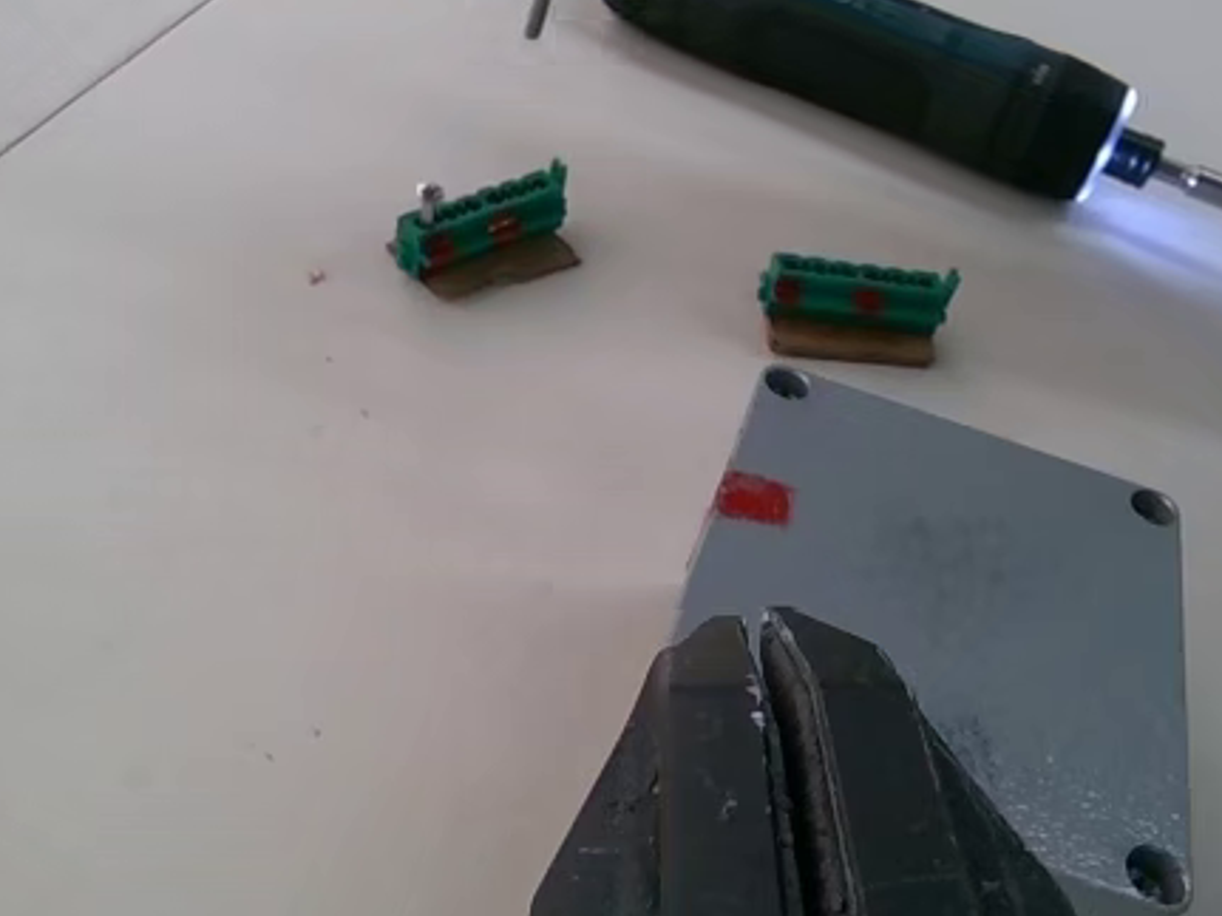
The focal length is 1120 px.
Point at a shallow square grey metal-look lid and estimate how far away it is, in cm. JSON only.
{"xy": [1016, 577], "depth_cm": 15.9}
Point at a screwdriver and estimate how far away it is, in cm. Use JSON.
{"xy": [996, 103], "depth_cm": 30.6}
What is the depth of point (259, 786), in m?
0.163
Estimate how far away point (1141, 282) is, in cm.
30.4
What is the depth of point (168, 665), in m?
0.174
